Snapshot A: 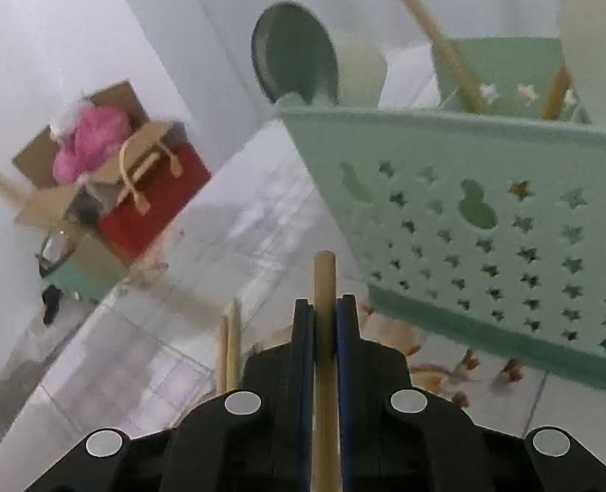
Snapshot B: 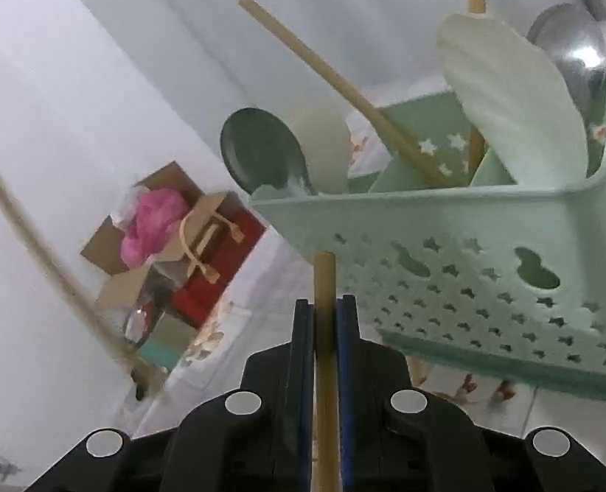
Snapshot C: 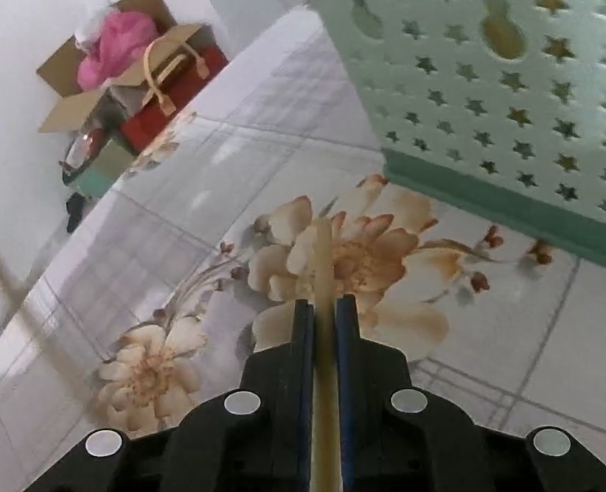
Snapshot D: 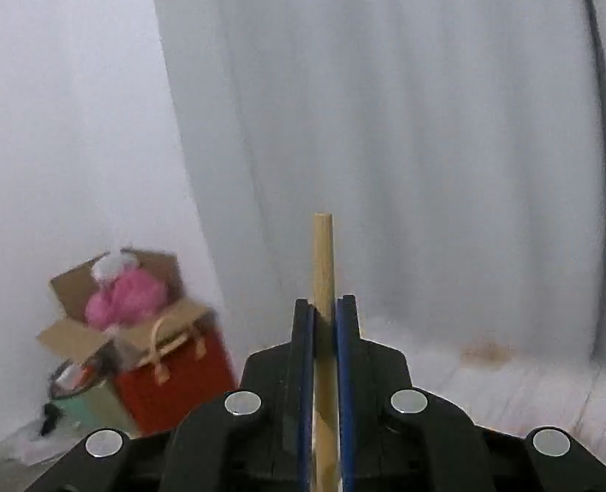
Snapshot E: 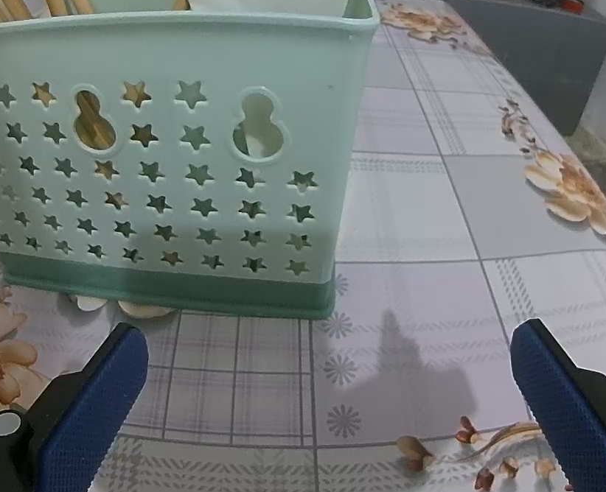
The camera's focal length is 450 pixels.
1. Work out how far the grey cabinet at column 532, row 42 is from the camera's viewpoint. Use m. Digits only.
0.91
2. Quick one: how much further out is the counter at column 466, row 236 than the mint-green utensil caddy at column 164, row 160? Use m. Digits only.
0.10
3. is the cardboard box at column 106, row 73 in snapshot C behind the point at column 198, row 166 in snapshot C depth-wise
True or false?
True
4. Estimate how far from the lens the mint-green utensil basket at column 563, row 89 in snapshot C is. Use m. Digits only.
0.12
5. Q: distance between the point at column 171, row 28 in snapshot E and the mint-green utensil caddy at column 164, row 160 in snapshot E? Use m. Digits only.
0.05
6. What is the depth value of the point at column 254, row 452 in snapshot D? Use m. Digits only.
0.07
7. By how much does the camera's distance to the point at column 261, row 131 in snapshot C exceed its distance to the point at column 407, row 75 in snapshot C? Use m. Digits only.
0.16
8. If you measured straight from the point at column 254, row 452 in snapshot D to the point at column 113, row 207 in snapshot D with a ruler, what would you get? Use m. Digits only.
1.63
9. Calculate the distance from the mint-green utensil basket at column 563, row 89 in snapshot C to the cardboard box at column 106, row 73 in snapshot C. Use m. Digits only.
1.26
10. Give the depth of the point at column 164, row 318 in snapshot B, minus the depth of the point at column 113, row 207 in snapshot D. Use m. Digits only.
-0.28
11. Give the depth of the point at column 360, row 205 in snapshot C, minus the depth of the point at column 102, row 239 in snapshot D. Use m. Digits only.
-1.35
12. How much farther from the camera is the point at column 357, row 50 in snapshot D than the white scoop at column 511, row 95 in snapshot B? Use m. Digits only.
0.87
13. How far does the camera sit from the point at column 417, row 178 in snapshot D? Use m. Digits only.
1.02
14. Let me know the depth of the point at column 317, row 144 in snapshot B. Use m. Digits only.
0.26
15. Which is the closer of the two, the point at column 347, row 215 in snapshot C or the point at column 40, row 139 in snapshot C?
point at column 347, row 215 in snapshot C
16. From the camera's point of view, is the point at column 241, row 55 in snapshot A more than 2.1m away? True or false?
False
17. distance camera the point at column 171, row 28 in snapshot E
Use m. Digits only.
0.11
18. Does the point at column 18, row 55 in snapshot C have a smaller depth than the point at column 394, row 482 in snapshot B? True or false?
False
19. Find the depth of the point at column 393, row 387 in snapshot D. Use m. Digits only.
0.09
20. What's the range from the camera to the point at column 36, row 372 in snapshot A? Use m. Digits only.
1.21
